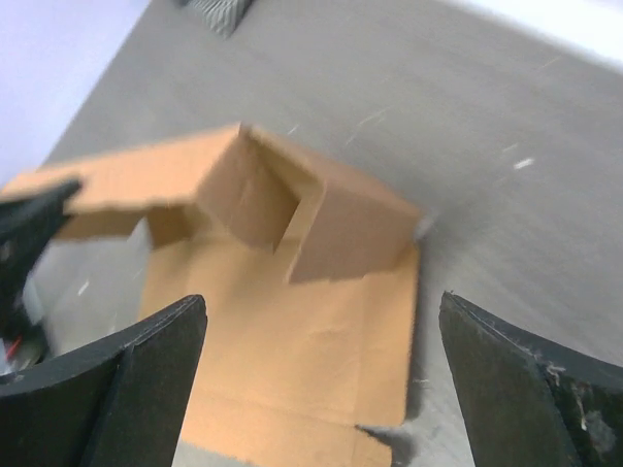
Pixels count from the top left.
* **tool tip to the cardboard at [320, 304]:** 273 millimeters
